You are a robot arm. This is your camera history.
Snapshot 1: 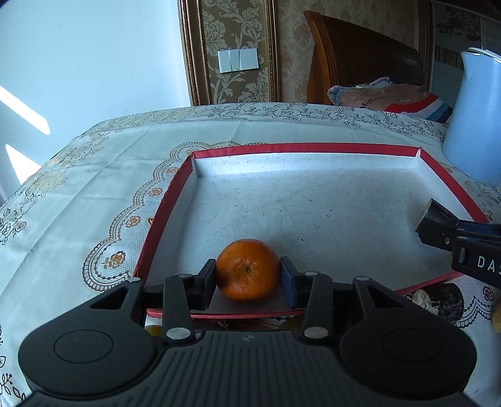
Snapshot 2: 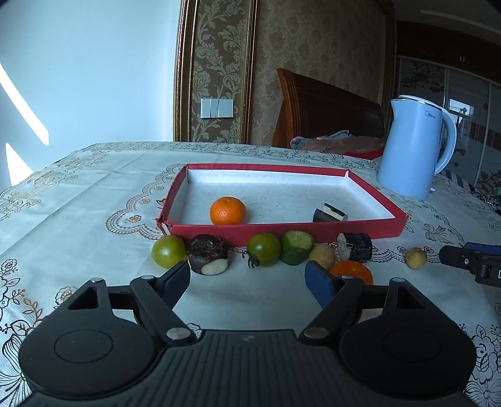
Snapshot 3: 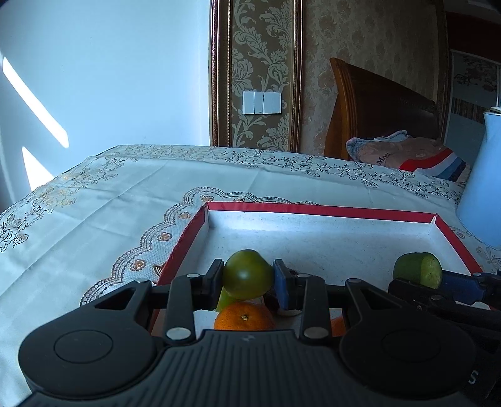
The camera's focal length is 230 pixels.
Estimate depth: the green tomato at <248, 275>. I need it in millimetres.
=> ~135 mm
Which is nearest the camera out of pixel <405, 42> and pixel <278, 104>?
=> Pixel <278, 104>
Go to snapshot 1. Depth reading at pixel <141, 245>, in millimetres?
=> ~206 mm
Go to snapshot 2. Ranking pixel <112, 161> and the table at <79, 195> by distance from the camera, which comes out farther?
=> Pixel <112, 161>
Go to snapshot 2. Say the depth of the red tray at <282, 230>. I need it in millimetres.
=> ~246 mm
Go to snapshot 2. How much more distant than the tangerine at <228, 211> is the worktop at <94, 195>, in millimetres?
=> ~76 mm
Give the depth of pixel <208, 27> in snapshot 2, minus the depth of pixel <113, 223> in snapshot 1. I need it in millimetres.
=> 561 mm
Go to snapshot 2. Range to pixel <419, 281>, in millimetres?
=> ~208 mm
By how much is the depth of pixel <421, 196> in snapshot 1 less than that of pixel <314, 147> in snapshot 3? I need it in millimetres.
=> 927 mm
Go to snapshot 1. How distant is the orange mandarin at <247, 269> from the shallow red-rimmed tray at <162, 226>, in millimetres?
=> ~95 mm
